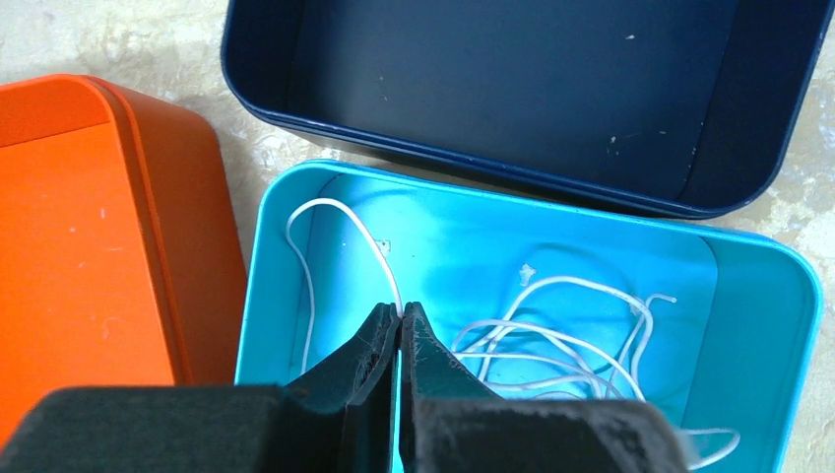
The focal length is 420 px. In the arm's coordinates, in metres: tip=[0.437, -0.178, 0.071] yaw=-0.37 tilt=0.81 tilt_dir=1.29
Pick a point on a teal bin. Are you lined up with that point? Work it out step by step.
Teal bin: at (465, 238)
Spot straight below the gripper: (417, 292)
Error right in the image ≈ 0.023 m
Error up in the image ≈ 0.025 m
Image right, in the arm's axes = (cos(yaw), sin(yaw)) = (cos(-0.37), sin(-0.37)) = (0.932, -0.362)
Image up, in the arm's axes = (-sin(yaw), cos(yaw)) = (0.362, 0.932)
Move = error right · image right + error up · image up = 0.023 · (0.932, -0.362) + 0.025 · (0.362, 0.932) = (0.030, 0.015) m
Goal = tip + move = (0.437, -0.178) + (0.030, 0.015) = (0.467, -0.163) m
Distance to move = √(0.030² + 0.015²) = 0.034 m
Lined up (within 0.02 m)? 0.034 ≥ 0.02, so no
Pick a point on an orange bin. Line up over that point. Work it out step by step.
Orange bin: at (123, 276)
Spot straight below the gripper: (417, 292)
Error right in the image ≈ -0.149 m
Error up in the image ≈ 0.005 m
Image right, in the arm's axes = (cos(yaw), sin(yaw)) = (cos(-0.37), sin(-0.37)) = (0.932, -0.362)
Image up, in the arm's axes = (-sin(yaw), cos(yaw)) = (0.362, 0.932)
Move = error right · image right + error up · image up = -0.149 · (0.932, -0.362) + 0.005 · (0.362, 0.932) = (-0.137, 0.059) m
Goal = tip + move = (0.437, -0.178) + (-0.137, 0.059) = (0.300, -0.119) m
Distance to move = √((-0.137)² + 0.059²) = 0.149 m
Lined up to begin with (within 0.02 m)? 0.149 ≥ 0.02, so no
